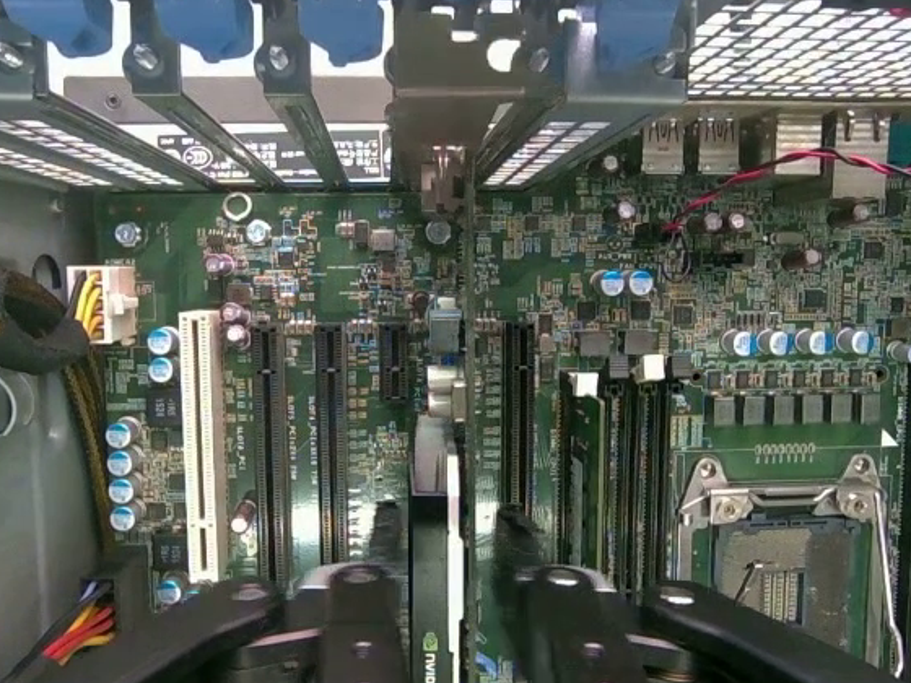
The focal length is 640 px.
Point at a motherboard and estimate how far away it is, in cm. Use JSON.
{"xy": [353, 373], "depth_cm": 21.3}
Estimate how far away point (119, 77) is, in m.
0.10
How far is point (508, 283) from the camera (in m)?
0.21
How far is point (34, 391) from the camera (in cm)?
17.4
